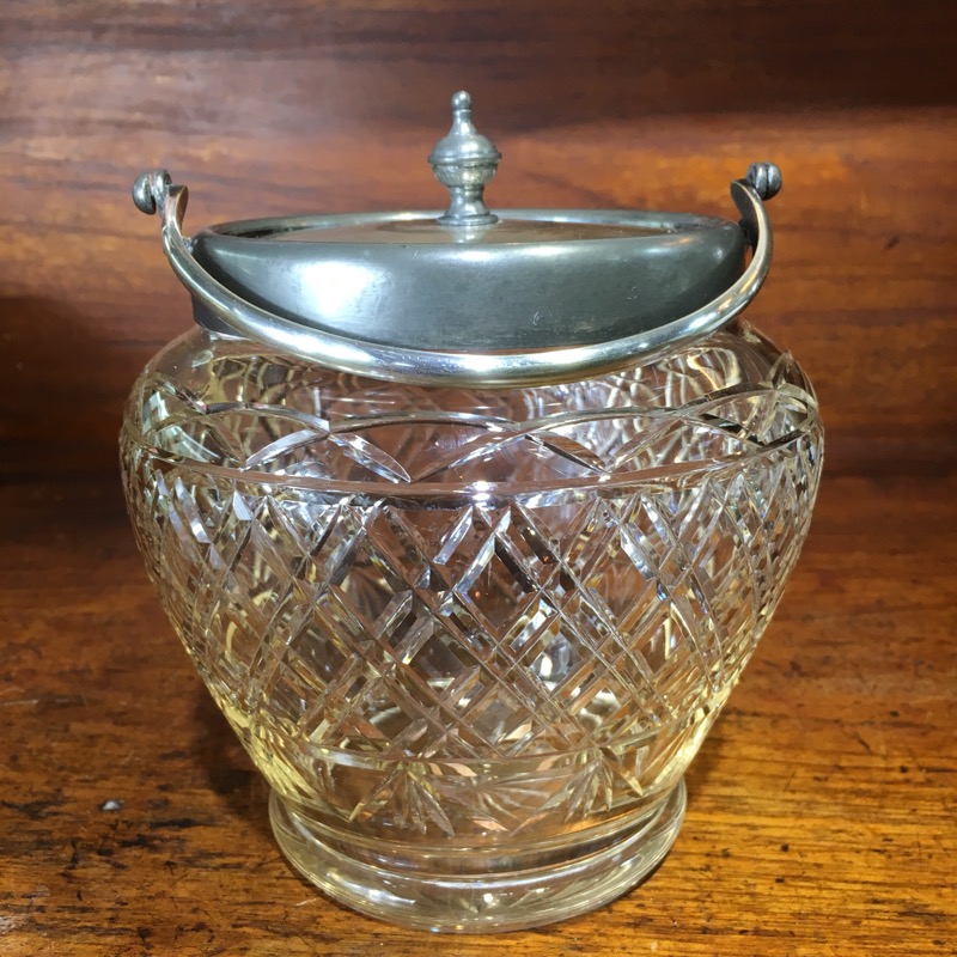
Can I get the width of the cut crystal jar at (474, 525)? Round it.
14 cm.

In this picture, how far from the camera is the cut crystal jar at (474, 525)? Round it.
35 cm.

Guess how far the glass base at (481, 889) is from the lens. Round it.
37 cm.

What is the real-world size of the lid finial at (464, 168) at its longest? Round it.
3 cm.

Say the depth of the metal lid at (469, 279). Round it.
33 cm.

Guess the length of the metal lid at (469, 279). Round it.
12 cm.

